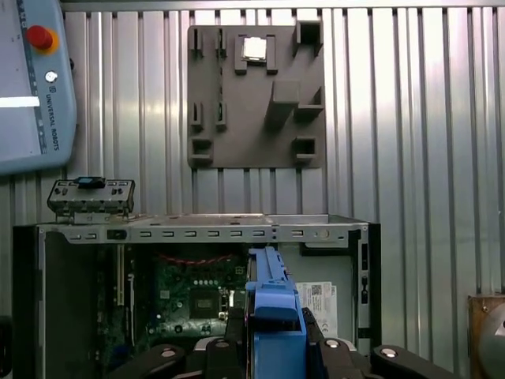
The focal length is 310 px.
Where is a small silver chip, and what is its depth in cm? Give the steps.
Location: (255, 45)
Endpoints: (242, 49), (266, 49)
Size in pixels = 266 − 242 = 24 px
True size ≈ 3.5 cm
Depth = focal length × true size ÷ size in pixels = 310 × 3.5 ÷ 24 = 45.2 cm
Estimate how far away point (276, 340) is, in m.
0.12
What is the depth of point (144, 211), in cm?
47.0
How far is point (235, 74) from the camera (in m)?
0.47
